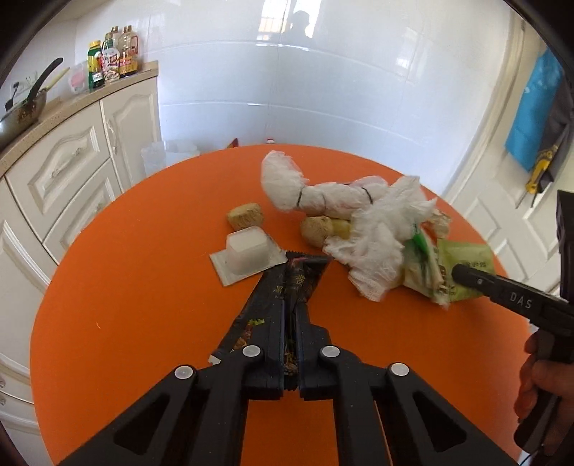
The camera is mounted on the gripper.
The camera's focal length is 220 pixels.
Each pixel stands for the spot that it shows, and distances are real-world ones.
How far off is the point at 149,132 from the point at 263,383? Reply in plain English.
The distance of the point at 263,383 from the point at 149,132 is about 101.6 centimeters.
Would you say the point at 319,118 lies more than 40 centimeters from where the camera is?
Yes.
Looking from the camera, how much further away is the point at 129,81 than the point at 353,374? Reply in plain English.
The extra depth of the point at 129,81 over the point at 353,374 is 43.4 centimeters.
Which has more distance from the camera: the point at 378,104 or the point at 336,367? Reply in plain English.
Of the point at 336,367 and the point at 378,104, the one sitting further away is the point at 378,104.
what is distance of the point at 263,383 to the camera
Reply in plain English.
From the viewpoint of this photo, the point at 263,383 is 6.6 centimeters away.
How far from the camera would you say the point at 149,132 is? Reply in plain English.
The distance from the camera to the point at 149,132 is 74.0 centimeters.
